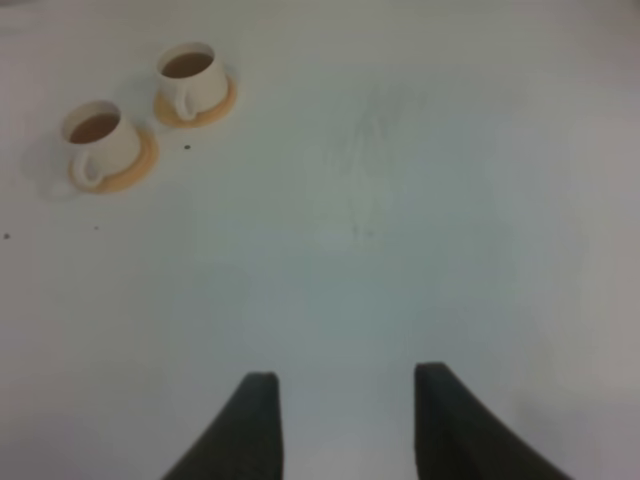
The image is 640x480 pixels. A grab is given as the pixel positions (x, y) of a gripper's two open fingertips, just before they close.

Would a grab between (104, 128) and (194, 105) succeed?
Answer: No

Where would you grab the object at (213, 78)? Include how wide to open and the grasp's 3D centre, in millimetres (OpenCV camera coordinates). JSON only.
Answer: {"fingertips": [[152, 98], [237, 74]], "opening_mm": 82, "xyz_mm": [-114, -147, 565]}

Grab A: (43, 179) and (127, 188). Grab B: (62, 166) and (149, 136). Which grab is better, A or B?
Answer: B

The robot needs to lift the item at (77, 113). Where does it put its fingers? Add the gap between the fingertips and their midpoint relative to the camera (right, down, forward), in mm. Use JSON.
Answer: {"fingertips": [[60, 169], [150, 131]], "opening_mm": 81, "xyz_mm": [-183, -81, 526]}

